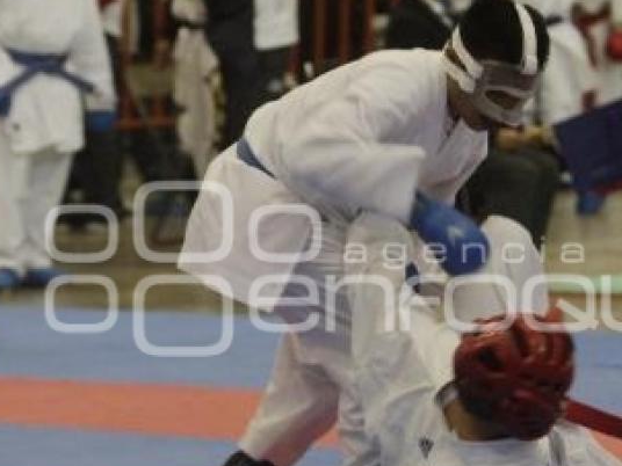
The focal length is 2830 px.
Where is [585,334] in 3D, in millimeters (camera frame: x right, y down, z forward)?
(1285, 476, 13236)

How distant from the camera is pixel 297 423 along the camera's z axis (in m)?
8.28

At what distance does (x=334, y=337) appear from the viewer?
8036mm

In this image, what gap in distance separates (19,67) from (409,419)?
8102mm

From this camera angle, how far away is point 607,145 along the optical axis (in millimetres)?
14633

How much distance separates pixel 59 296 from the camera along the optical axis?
602 inches

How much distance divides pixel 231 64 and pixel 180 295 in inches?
80.0

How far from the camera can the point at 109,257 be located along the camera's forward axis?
17.1 m

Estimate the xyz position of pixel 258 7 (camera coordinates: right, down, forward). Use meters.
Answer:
(-0.31, -1.34, 16.83)

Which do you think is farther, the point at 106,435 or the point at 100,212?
the point at 100,212

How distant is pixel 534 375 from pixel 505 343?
0.12 m

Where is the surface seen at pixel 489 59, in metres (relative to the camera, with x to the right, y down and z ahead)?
(0.49, -0.48, 7.78)

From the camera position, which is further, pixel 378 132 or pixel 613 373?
pixel 613 373

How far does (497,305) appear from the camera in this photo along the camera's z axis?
781 cm

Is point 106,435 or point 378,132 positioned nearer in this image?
point 378,132

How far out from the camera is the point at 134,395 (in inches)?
458

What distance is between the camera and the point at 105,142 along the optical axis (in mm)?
17963

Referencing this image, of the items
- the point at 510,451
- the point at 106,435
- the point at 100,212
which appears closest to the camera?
the point at 510,451

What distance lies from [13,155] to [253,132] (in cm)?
739

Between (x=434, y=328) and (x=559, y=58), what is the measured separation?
10.5 m

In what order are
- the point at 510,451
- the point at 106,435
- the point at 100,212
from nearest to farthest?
the point at 510,451
the point at 106,435
the point at 100,212

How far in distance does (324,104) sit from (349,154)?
9.0 inches

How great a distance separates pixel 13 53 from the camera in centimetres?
1536
